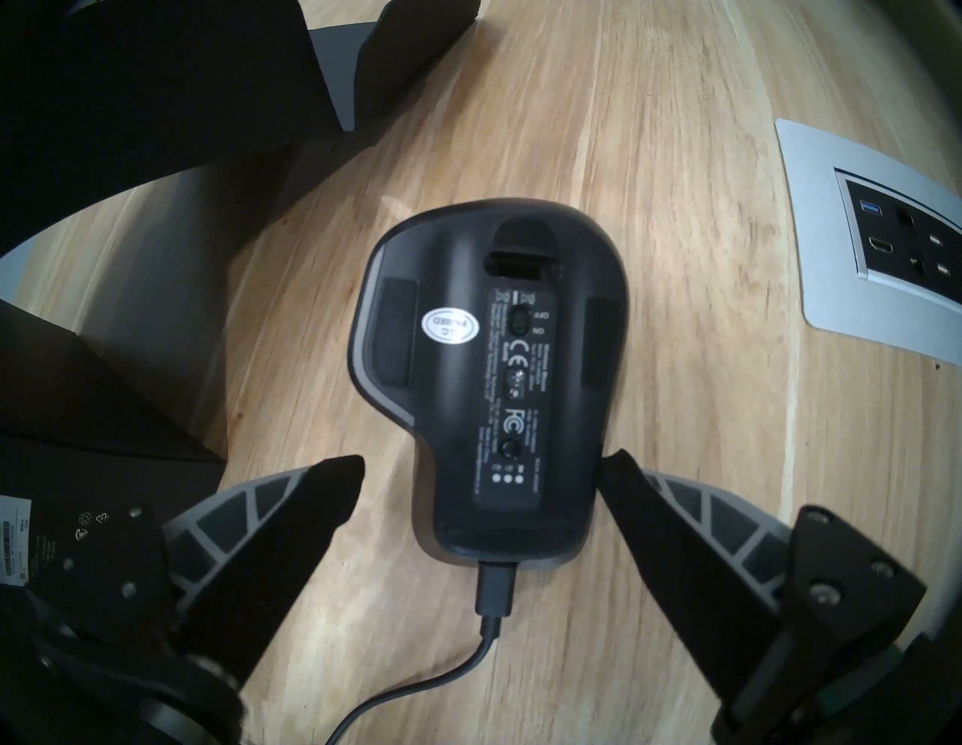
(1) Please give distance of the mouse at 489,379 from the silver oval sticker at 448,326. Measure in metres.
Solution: around 0.02 m
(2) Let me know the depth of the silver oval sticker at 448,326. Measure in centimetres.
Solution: around 10 cm
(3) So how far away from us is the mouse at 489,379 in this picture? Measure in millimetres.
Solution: around 101 mm
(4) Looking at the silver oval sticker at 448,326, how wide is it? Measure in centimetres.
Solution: around 1 cm
